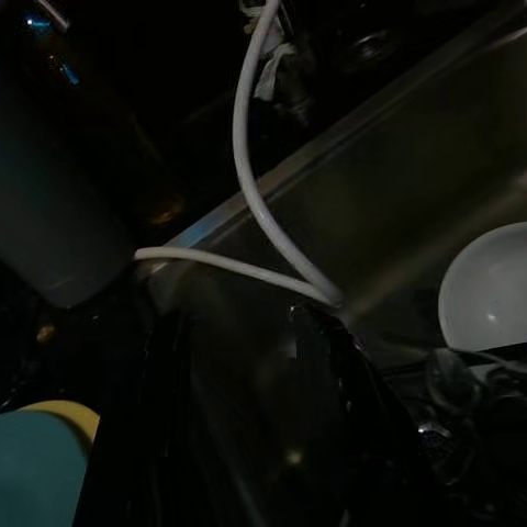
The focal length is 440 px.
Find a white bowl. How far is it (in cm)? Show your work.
Location: (499, 293)
Edge pixels: (498, 228), (498, 346)
Span in pixels = 346 - 228 = 118 px
True span ≈ 11.1 cm
Depth = focal length · true span / span in pixels = 440 · 11.1 / 118 = 41.4 cm
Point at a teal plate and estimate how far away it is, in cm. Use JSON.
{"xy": [11, 471], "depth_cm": 26.9}
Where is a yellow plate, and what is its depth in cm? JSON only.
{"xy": [69, 411], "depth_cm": 27.3}
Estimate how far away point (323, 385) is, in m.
0.081
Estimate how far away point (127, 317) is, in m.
0.373
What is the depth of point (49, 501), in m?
0.232
